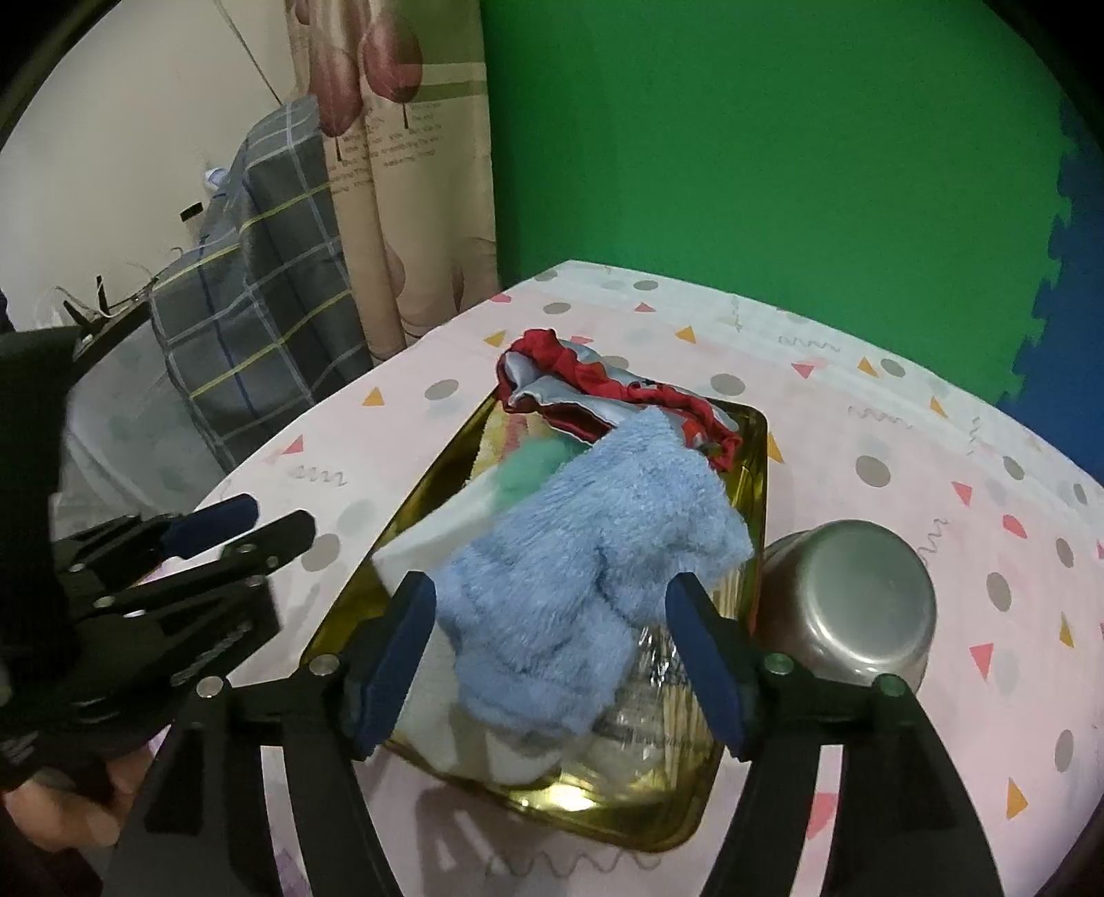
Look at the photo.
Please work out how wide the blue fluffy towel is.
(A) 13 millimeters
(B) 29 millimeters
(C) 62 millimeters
C
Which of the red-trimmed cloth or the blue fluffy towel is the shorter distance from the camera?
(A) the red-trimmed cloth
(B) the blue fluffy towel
B
